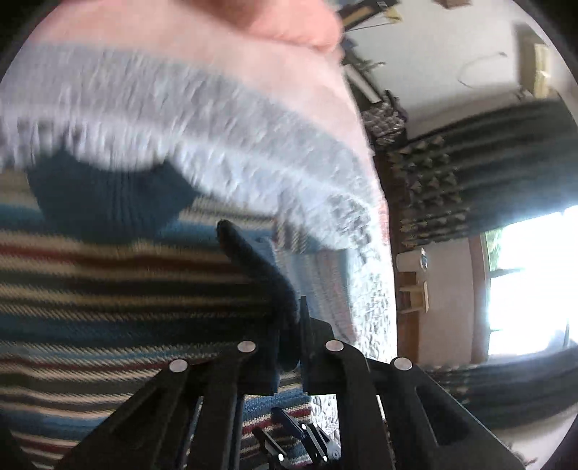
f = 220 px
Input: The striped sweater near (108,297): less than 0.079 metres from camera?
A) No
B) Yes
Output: A
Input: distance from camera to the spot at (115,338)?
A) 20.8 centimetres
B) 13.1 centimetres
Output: B
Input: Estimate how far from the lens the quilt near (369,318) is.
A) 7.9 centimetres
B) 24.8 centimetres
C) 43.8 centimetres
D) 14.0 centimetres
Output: C
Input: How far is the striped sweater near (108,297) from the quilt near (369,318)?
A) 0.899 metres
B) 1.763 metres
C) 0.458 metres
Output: C
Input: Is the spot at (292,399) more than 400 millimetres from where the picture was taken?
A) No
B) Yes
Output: A
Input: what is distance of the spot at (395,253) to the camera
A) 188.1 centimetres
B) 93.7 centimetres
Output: A
